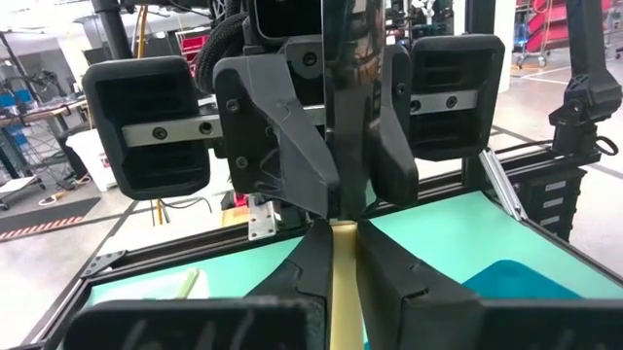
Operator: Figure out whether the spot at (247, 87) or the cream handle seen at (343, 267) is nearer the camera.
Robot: cream handle seen at (343, 267)
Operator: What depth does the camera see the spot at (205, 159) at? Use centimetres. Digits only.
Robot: 15.8
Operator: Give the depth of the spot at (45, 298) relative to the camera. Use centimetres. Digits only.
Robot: 189.5
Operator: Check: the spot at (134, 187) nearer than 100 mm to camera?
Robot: no
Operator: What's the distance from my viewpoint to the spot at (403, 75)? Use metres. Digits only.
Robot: 0.134
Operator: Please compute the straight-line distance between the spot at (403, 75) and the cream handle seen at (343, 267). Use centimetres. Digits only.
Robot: 8.5
